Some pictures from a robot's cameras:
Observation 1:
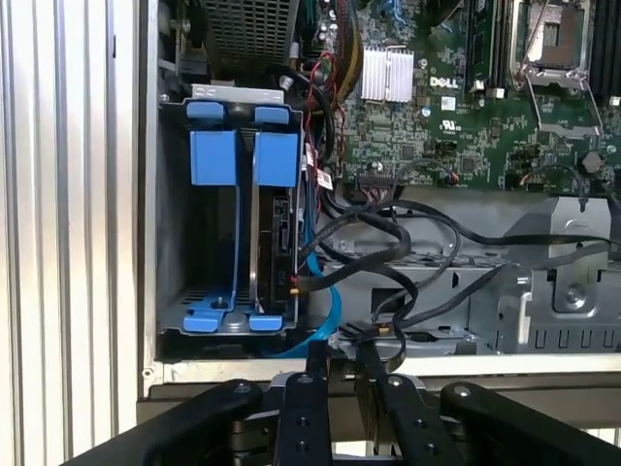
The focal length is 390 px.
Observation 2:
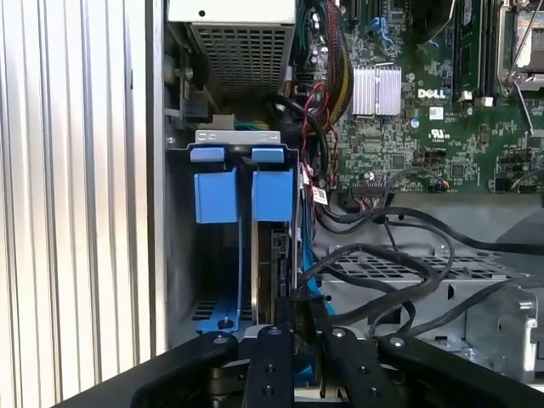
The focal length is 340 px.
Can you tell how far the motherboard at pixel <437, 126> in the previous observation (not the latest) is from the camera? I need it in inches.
13.3
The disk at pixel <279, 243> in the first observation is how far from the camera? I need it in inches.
7.7
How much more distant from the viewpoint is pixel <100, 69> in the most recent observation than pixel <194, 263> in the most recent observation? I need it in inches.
2.7
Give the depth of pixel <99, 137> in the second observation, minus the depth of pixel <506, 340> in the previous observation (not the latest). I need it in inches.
3.9
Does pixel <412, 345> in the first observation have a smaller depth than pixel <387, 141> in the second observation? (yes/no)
Yes.
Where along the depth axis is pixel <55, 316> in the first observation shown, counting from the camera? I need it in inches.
12.7
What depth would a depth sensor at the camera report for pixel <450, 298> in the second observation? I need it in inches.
9.4
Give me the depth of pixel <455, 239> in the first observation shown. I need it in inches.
14.1
